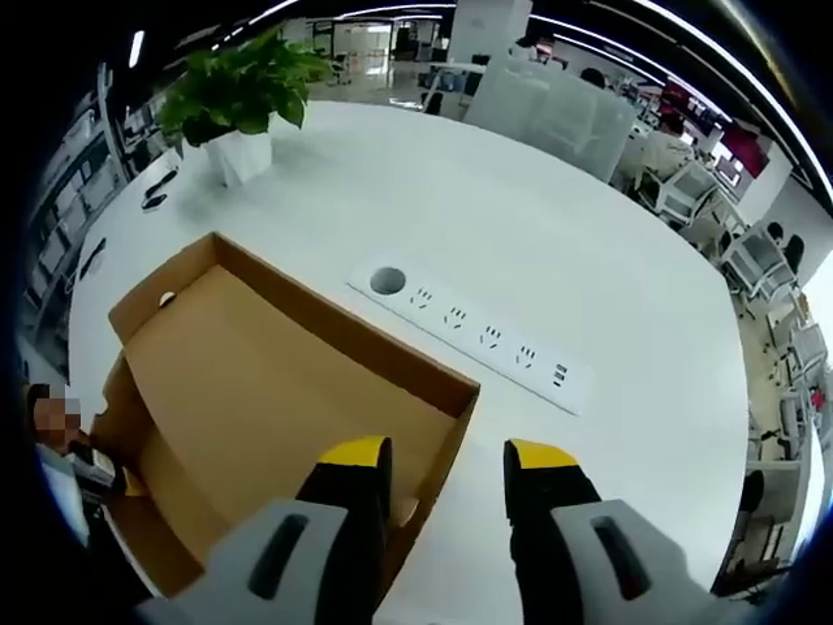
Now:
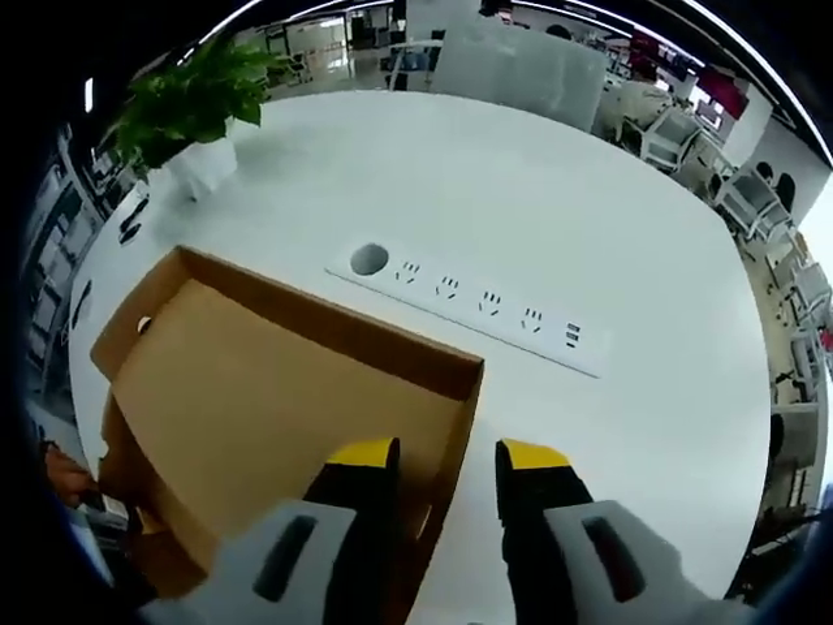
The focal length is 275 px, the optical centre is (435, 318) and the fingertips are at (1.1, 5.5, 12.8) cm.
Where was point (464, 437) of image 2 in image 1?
[453, 451]
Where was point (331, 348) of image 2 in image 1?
[342, 352]
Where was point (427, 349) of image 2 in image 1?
[430, 367]
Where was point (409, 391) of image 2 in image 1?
[409, 402]
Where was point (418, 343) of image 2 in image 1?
[423, 361]
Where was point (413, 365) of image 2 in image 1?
[415, 379]
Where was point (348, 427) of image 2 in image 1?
[348, 425]
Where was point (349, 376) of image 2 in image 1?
[355, 381]
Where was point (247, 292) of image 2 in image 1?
[271, 288]
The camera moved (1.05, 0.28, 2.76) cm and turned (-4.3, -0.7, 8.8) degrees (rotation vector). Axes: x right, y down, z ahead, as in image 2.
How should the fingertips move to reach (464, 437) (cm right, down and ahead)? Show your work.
In image 1: (453, 451)
Lens distortion: too large to triangulate
Depth by eye ≈ 11.4 cm
Right of the camera ≈ 1.3 cm
Down from the camera ≈ 5.3 cm
Offset = (right, down, depth) − fingertips = (1.3, 5.3, 11.4) − (1.1, 5.5, 12.8) = (0.2, -0.2, -1.4) cm
If I closed now, would that point be between the fingertips? yes
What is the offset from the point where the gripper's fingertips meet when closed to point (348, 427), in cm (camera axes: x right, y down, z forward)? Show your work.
In image 1: (348, 425)
Lens distortion: too large to triangulate
Depth by eye ≈ 13.7 cm
Right of the camera ≈ -4.8 cm
Down from the camera ≈ 6.0 cm
Offset = (right, down, depth) − fingertips = (-4.8, 6.0, 13.7) − (1.1, 5.5, 12.8) = (-5.9, 0.5, 0.9) cm
If I closed now, would that point be between the fingertips? no
